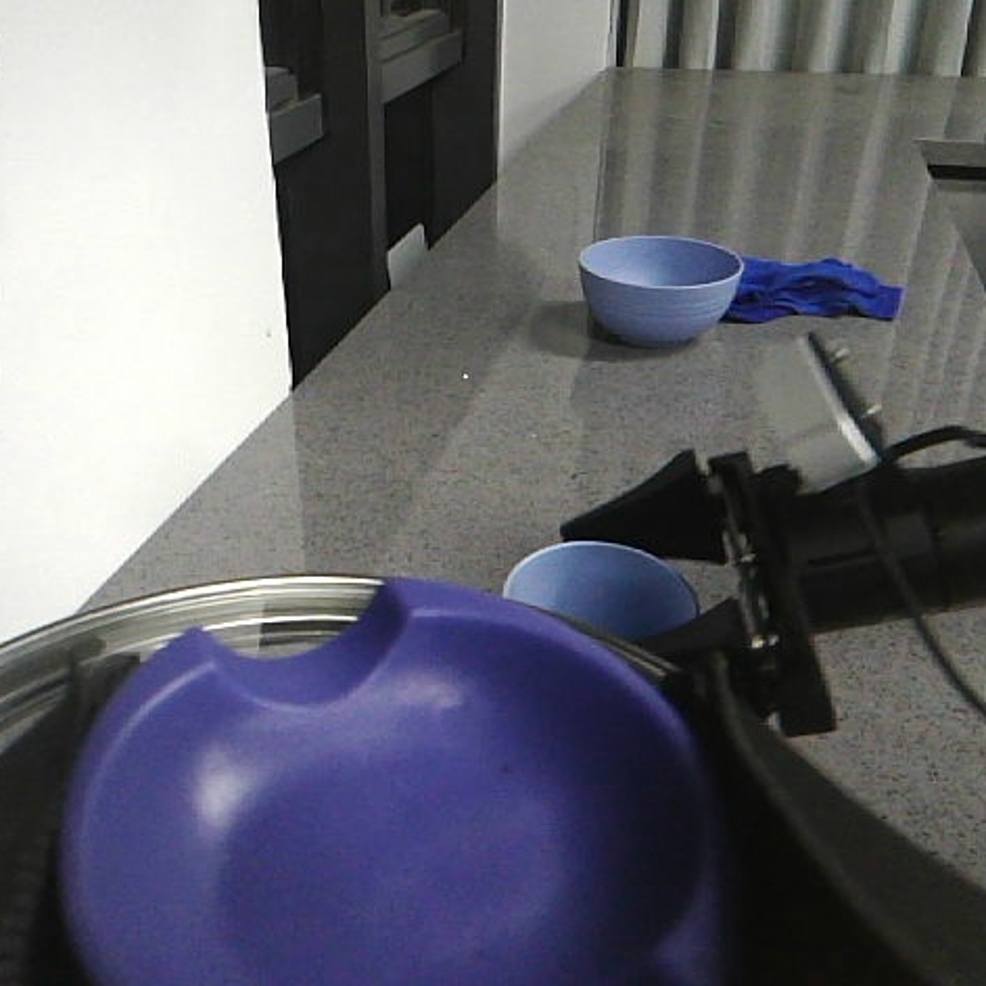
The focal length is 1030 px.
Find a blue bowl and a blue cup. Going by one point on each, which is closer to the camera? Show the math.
Blue bowl: pixel (673, 306), depth ~ 89.0 cm
Blue cup: pixel (613, 588), depth ~ 48.8 cm
Compare the depths: 48.8 < 89.0
Closer: blue cup
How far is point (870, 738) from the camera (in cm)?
51.9
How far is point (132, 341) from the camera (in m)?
0.624
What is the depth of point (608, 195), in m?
1.416
